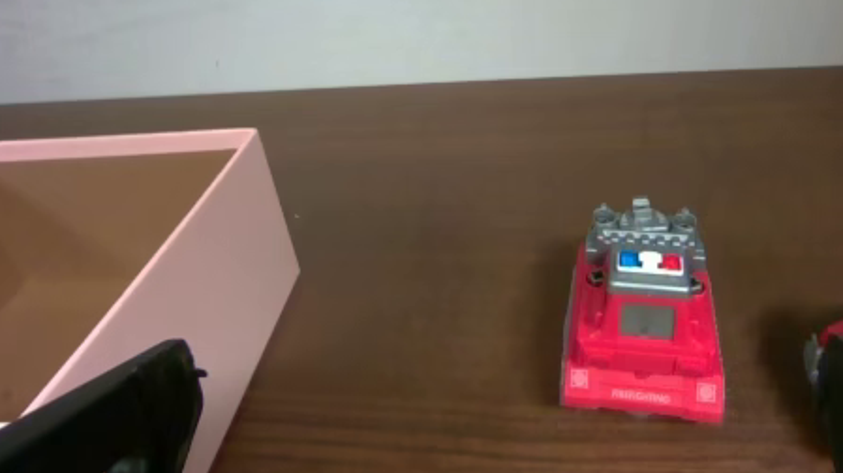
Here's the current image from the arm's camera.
Input: Left or right of the claw is the red toy truck @ x=641, y=366? Reply in plain English.
Output: Right!
Input: Along the approach vector, what's the offset from the TCP to the red toy truck @ x=641, y=366? Reply in plain English.
Output: Still 4.8 inches.
